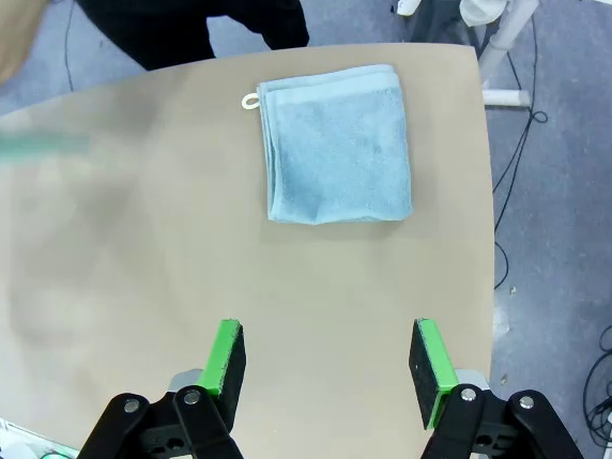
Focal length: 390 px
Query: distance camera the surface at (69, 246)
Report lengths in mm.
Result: The depth is 514 mm.
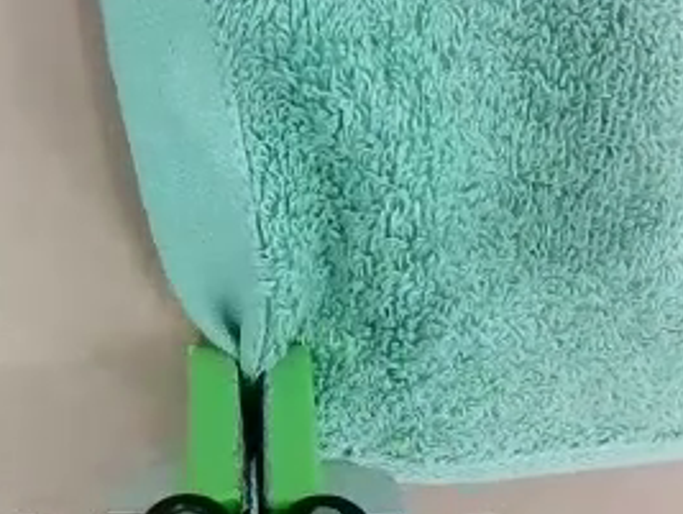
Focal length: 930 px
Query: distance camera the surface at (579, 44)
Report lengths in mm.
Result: The depth is 138 mm.
